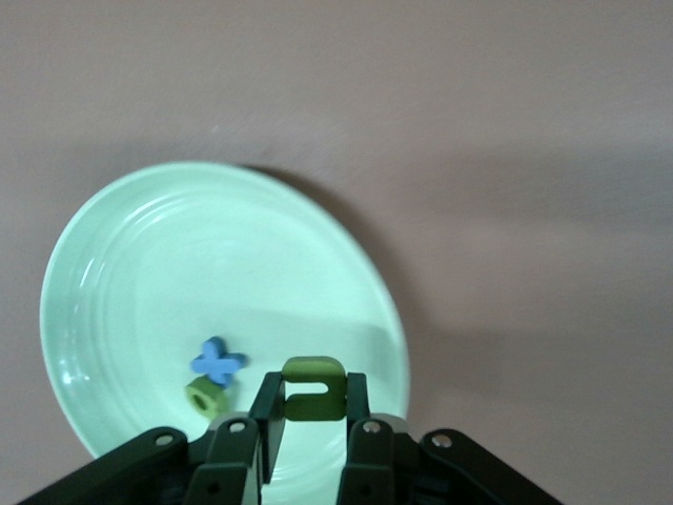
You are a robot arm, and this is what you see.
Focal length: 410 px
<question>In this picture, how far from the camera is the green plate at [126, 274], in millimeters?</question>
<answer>Estimated at 229 mm.</answer>
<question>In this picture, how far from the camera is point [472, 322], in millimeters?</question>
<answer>Estimated at 198 mm.</answer>
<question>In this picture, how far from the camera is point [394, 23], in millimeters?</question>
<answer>Estimated at 179 mm.</answer>
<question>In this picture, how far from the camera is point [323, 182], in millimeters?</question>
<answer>Estimated at 200 mm.</answer>
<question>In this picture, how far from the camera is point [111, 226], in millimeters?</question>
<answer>Estimated at 215 mm.</answer>
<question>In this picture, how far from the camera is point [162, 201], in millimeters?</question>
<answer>Estimated at 209 mm.</answer>
